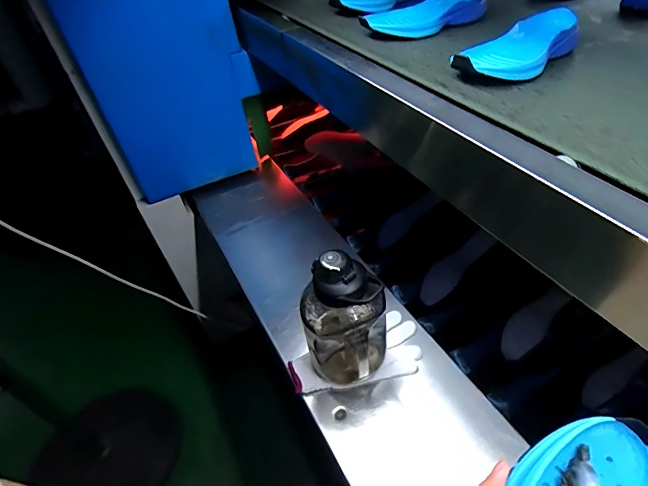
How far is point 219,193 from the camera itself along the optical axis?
1128mm

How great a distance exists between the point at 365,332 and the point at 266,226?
505mm

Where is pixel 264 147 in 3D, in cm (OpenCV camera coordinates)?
(-16.9, -28.2, 123.4)

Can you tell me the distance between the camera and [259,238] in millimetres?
1005

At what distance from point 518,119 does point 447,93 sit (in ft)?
0.337

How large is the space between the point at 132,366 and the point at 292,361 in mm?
920

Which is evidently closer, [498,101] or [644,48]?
[498,101]

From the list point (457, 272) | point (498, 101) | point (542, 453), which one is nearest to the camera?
point (542, 453)

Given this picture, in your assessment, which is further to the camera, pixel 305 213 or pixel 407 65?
pixel 305 213

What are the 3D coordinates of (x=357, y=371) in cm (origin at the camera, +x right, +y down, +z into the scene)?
(5.4, 19.7, 64.6)

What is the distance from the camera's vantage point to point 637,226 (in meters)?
0.275

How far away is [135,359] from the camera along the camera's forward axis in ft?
4.666

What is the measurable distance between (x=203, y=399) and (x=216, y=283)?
0.428m

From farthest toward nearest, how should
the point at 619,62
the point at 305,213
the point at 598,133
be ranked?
1. the point at 305,213
2. the point at 619,62
3. the point at 598,133

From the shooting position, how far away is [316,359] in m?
0.714

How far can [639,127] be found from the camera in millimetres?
394

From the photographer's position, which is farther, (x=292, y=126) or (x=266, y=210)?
(x=292, y=126)

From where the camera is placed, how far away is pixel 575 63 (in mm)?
536

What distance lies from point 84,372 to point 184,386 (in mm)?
292

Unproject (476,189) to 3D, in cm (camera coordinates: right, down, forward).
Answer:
(25.5, -9.0, 65.7)

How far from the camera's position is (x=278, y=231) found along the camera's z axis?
1023 mm

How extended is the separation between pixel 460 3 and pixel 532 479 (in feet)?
2.365

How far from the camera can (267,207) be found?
41.89 inches
